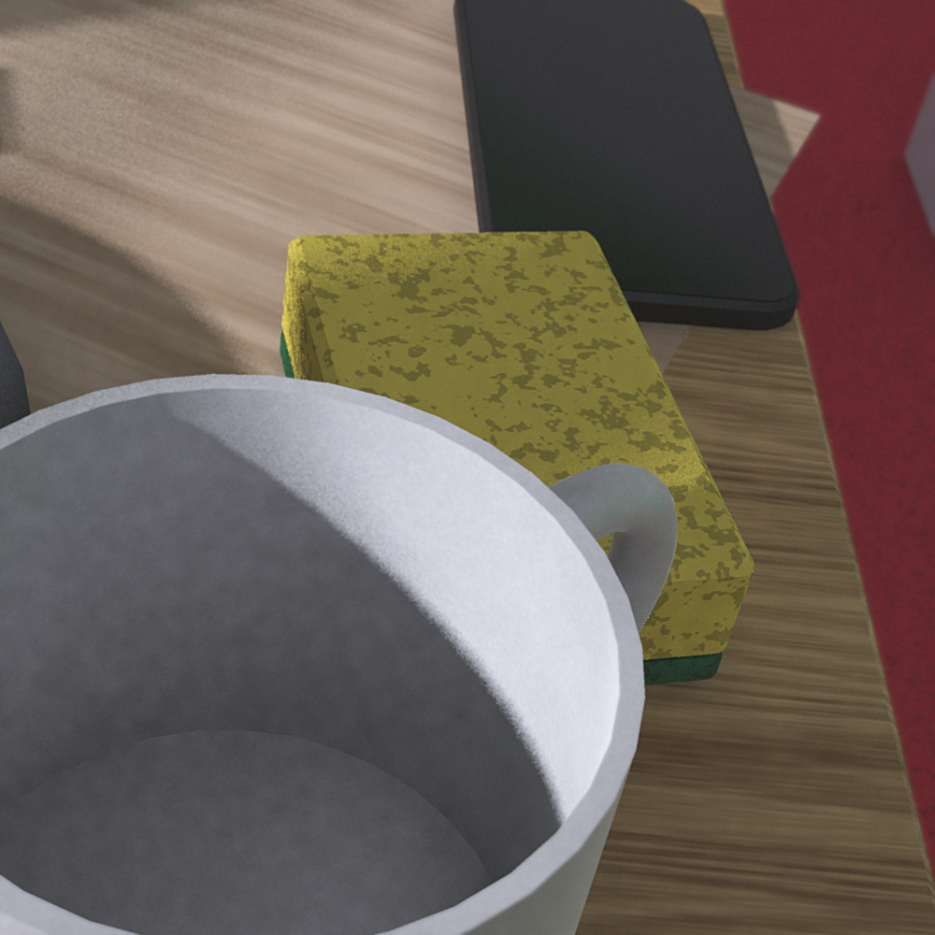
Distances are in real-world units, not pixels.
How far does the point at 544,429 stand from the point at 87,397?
10.3cm

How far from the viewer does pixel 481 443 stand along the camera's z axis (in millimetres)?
225

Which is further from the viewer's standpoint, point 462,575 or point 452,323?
point 452,323

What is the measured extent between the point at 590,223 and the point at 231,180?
0.282 ft

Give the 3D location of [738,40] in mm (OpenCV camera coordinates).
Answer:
(344, -543, 2141)

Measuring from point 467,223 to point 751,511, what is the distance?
108mm

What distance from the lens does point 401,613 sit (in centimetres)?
24.9

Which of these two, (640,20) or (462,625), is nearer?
(462,625)

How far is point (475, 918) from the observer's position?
17.0 cm

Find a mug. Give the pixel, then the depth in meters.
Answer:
[309,667], 0.263 meters

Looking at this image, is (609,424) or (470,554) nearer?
(470,554)

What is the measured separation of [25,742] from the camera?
9.90 inches

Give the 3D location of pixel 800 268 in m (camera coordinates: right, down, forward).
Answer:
(0.350, -0.209, 1.769)

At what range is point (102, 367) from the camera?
1.125 ft

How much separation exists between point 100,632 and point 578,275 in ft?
0.44

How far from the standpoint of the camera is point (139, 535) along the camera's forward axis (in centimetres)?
23.9

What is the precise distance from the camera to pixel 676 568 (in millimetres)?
281

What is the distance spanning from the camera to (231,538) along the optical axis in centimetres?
24.5
